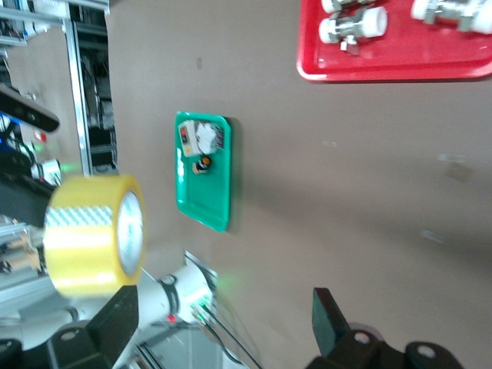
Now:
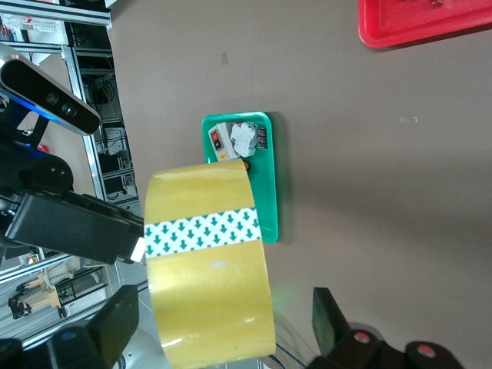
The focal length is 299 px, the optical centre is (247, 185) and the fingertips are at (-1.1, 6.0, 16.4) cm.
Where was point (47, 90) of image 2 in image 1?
[14, 104]
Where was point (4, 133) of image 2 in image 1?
out of view
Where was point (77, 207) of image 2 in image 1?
[24, 190]
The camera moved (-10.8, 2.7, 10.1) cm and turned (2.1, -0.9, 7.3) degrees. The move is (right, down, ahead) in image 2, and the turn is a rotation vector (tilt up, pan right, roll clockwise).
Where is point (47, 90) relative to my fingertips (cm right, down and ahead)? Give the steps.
Match in image 1: (14, 104)
Lens distortion: small
With the camera's turn undone = (14, 104) rotated by (-2.1, 0.9, -7.3) degrees = (16, 146)
Parallax in y = 146 − 90 = 56 px
Pixels from centre = 146 − 185 = -39 px
Depth = (focal length × move down − pixels from centre × move ahead) / parallax = (299 × 2.7 − (-39) × 10.1) / 56 = (807.3 − (-393.9)) / 56 = 1201.2 / 56 = 21.4 cm
Right of the camera ≈ -14.6 cm
Down from the camera ≈ -6.9 cm
From the fingertips = (right, down, depth) − fingertips = (-14.6, -6.9, 21.4) − (-1.1, 6.0, 16.4) = (-13.5, -12.9, 5.0) cm
Between the fingers? no
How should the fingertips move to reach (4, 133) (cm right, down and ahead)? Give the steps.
Match in image 1: out of view, so can't triangulate
Depth by eye ≈ 22.1 cm
Right of the camera ≈ -18.2 cm
Down from the camera ≈ -3.9 cm
From the fingertips = (right, down, depth) − fingertips = (-18.2, -3.9, 22.1) − (-1.1, 6.0, 16.4) = (-17.1, -9.9, 5.7) cm
Between the fingers? no
